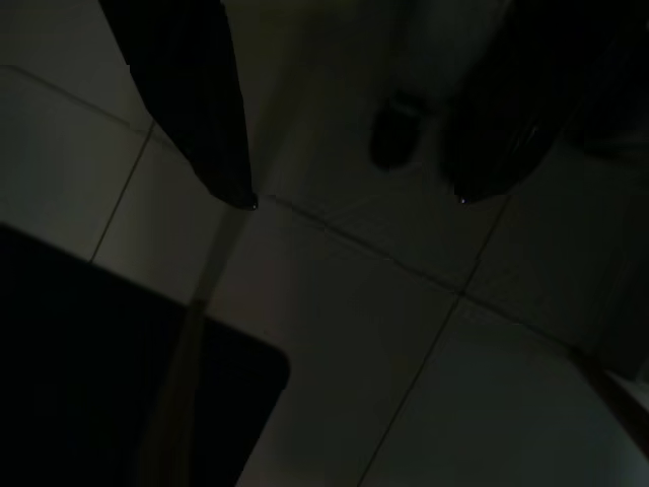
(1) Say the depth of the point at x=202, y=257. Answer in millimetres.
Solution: I'd estimate 686mm.
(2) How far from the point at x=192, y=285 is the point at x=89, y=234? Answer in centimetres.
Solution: About 19.3cm, straight-line.
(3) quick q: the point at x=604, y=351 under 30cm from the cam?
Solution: no
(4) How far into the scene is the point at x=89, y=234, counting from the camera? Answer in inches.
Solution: Depth: 26.7in.
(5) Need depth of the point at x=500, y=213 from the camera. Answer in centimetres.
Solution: The point at x=500, y=213 sits about 69.5cm away.
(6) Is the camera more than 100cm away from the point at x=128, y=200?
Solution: no
